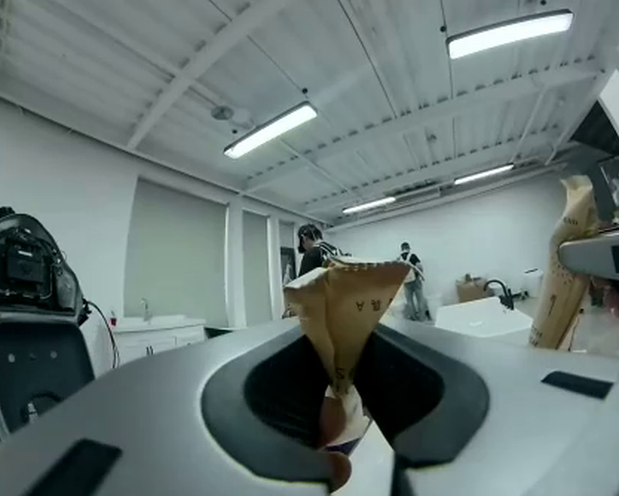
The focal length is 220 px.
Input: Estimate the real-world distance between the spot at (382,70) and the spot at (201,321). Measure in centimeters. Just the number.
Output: 315.3
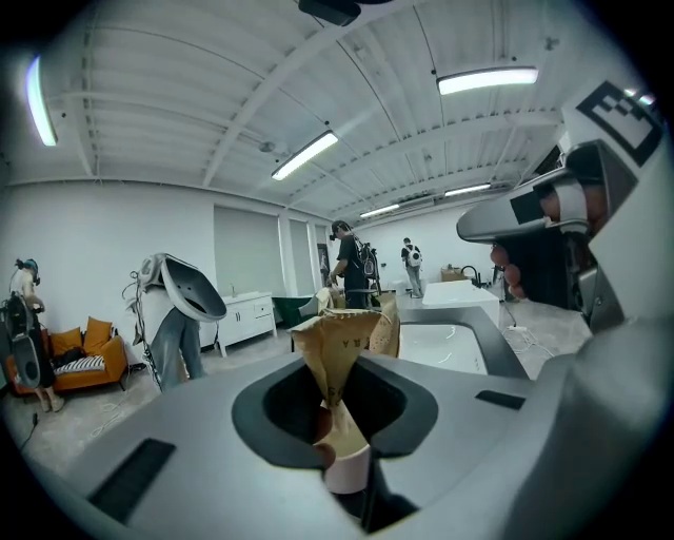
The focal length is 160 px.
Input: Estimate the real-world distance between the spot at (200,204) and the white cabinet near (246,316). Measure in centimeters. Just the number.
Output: 200.1
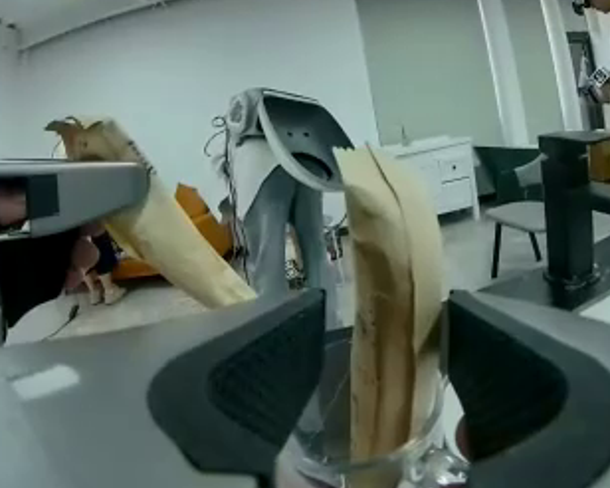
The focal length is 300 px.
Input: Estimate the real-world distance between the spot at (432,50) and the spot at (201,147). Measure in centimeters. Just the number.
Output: 255.1
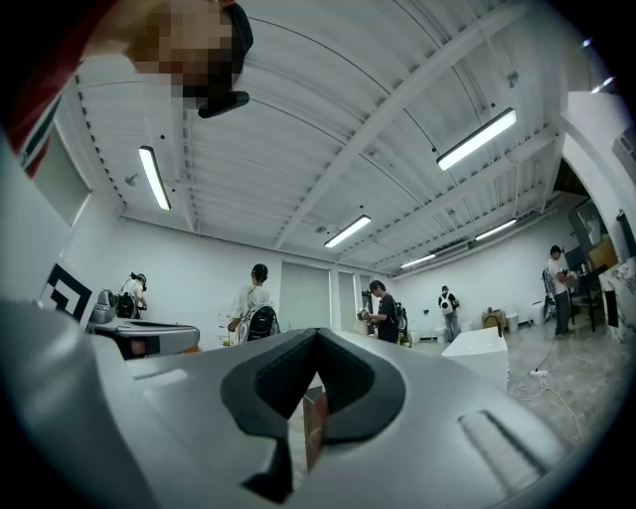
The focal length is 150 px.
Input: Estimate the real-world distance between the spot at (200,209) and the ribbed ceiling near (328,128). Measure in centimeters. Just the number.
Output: 248.3
